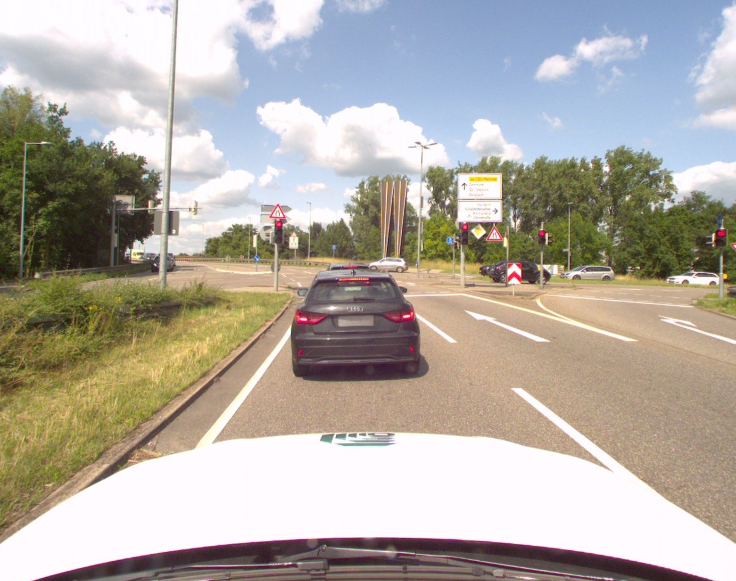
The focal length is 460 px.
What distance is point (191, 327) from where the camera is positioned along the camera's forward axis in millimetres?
8945

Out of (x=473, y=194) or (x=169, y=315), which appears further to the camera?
(x=473, y=194)

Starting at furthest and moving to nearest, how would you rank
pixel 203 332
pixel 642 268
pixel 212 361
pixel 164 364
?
pixel 642 268 > pixel 203 332 > pixel 212 361 > pixel 164 364

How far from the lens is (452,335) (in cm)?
928

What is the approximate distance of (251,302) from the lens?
15.0 meters

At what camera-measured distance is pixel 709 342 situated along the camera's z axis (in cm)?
879

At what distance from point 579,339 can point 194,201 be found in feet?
118

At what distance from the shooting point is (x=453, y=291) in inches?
818

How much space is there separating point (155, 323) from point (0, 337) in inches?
139

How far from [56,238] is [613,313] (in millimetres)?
38675

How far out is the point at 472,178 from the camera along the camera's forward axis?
23.4 m

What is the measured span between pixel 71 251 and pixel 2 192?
1037cm

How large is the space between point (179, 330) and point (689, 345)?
30.3ft

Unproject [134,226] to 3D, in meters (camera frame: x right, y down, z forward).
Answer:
(-24.61, -6.66, 46.59)

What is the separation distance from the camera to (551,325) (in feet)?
34.9

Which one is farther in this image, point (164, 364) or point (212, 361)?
point (212, 361)

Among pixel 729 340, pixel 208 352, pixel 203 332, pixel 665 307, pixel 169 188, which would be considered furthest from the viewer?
pixel 665 307

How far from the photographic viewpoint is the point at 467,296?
17898mm

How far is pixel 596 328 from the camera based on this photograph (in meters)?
10.1

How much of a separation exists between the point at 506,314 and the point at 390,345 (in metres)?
7.47

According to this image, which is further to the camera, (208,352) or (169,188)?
(169,188)

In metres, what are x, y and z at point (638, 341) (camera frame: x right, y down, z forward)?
(4.90, 0.90, 8.62)

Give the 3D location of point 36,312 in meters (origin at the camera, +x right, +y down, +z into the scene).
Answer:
(-4.30, 0.27, 5.78)
